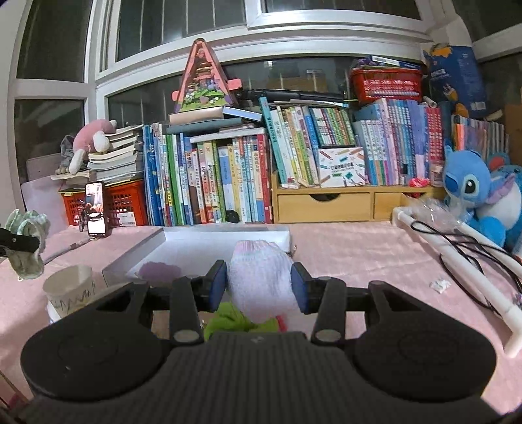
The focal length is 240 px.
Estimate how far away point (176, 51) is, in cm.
69.2
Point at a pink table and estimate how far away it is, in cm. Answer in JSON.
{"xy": [358, 248], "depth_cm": 43.4}
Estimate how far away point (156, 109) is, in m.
0.888
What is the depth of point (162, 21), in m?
0.746
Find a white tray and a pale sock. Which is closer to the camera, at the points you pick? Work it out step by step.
White tray: pixel (208, 245), depth ≈ 50.3 cm
Pale sock: pixel (261, 277), depth ≈ 12.2 cm
Depths: 12.2 < 50.3
Closer: pale sock
